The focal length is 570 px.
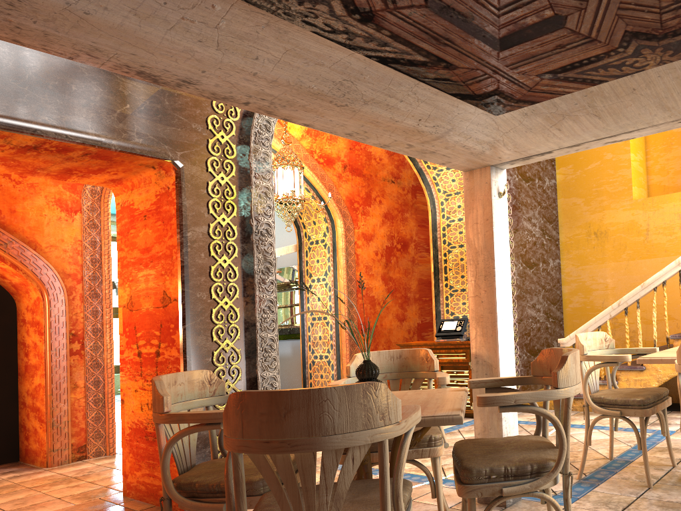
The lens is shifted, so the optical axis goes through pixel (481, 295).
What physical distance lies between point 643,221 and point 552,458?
6.67 m

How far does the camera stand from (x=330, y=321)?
9.94m

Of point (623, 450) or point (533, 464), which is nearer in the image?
point (533, 464)

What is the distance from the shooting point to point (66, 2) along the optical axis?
1825mm

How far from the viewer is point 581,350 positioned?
4.63m

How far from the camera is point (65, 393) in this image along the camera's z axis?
21.0 feet

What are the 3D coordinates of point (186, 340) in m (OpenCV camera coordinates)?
(-2.24, 0.35, 4.39)

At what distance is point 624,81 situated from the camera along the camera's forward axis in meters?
2.95

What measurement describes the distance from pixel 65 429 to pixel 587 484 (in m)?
5.83

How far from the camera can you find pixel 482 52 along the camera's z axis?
8.36 ft

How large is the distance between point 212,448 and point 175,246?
1921 mm

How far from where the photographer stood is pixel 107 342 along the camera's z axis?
6.74 m

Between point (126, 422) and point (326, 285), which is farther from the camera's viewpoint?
point (326, 285)

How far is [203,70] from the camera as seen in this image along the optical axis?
234 centimetres

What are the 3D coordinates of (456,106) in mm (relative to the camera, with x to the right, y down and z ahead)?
(-132, -1056, 3151)

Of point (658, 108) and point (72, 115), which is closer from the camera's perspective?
point (658, 108)

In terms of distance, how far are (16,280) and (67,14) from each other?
19.3 feet

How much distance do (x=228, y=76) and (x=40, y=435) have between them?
597 centimetres

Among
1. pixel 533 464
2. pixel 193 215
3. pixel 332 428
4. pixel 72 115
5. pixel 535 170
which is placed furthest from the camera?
pixel 535 170

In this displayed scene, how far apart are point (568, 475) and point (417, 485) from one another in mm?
2279

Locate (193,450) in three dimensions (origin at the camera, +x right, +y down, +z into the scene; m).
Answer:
(-1.55, 0.85, 3.12)

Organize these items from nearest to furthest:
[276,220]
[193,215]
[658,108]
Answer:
[658,108], [193,215], [276,220]

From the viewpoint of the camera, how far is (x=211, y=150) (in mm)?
4620
